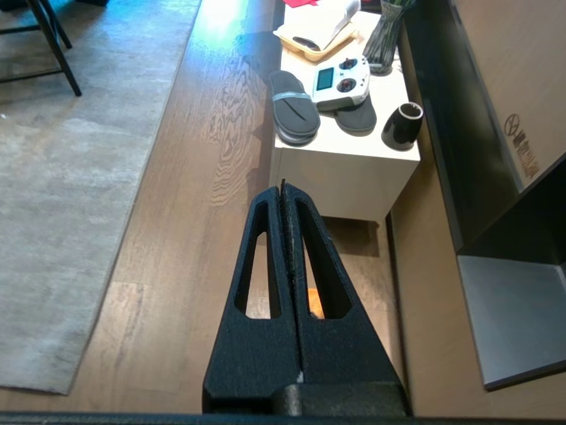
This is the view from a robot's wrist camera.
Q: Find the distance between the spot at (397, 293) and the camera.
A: 121.3cm
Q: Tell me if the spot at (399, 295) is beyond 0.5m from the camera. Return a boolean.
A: True
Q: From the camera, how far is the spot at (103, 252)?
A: 117.0cm
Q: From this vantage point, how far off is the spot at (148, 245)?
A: 120.8cm
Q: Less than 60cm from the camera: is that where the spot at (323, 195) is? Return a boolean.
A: False
